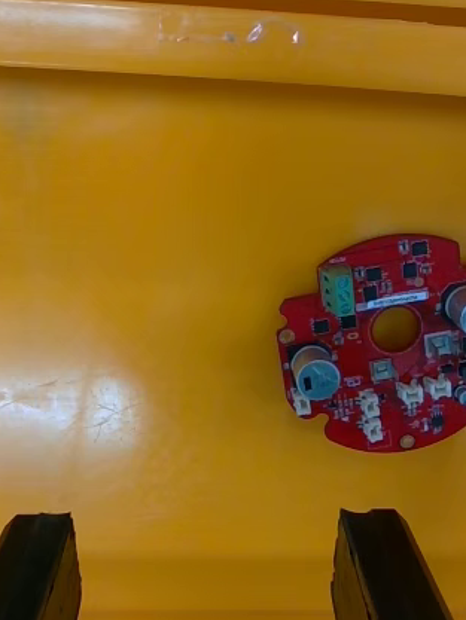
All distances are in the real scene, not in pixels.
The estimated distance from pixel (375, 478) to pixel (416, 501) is 3 centimeters.
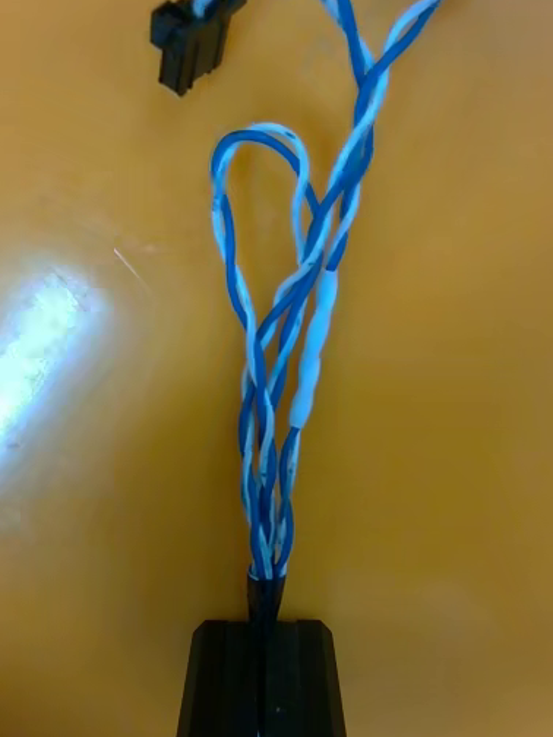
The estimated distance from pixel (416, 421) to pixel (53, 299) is 6 centimeters.
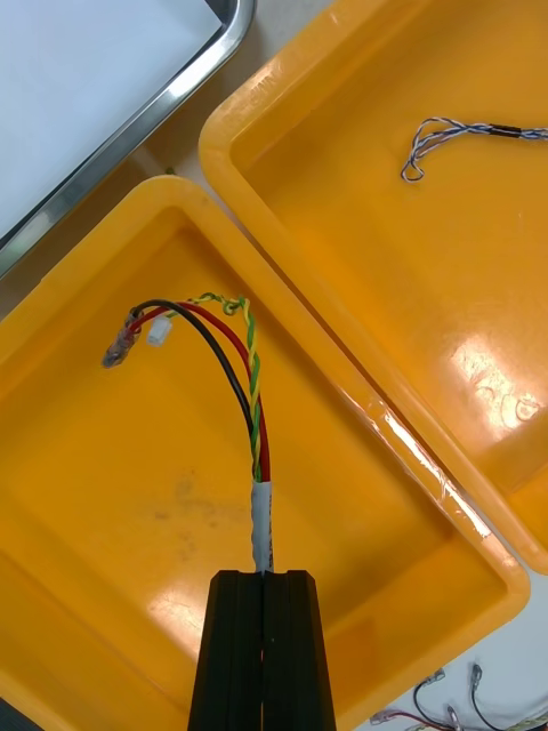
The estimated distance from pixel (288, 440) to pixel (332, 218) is 15 centimeters.
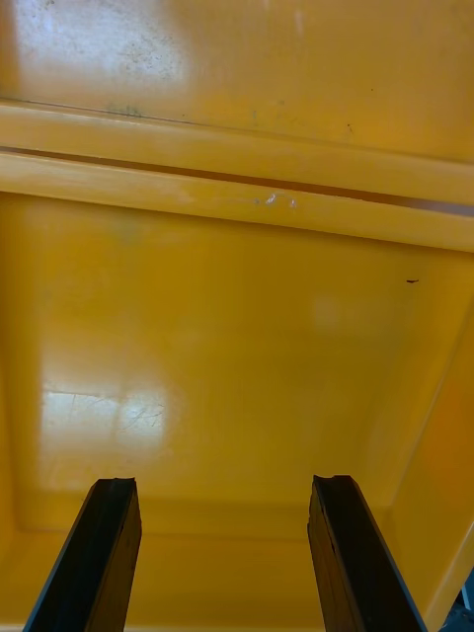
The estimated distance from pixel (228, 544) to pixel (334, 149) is 31 centimeters.
